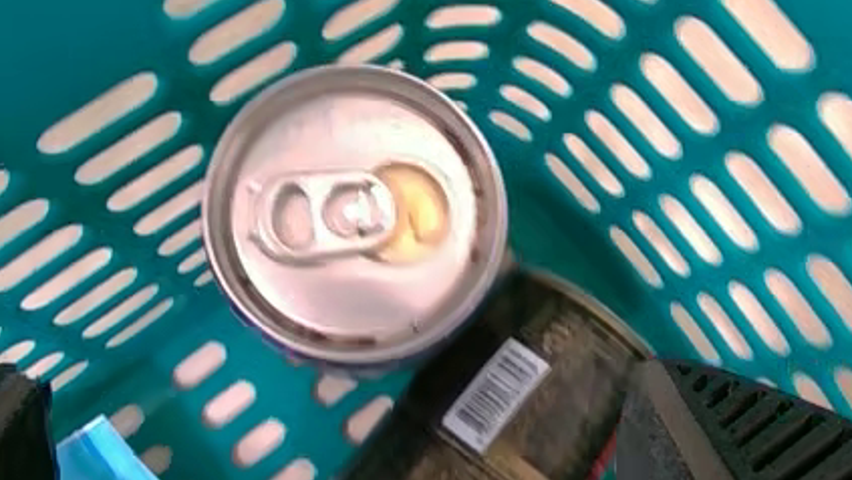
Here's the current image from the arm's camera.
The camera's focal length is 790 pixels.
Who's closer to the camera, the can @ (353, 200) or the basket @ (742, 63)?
The can is nearer the lens.
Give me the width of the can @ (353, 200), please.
Just about 5.5 cm.
